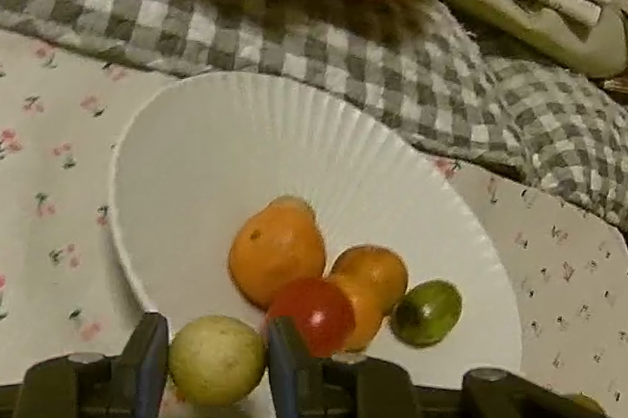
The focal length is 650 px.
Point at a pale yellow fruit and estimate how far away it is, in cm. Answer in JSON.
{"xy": [215, 358], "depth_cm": 14.3}
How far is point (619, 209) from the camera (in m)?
0.51
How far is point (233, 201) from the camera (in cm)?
30.9
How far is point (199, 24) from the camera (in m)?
0.37
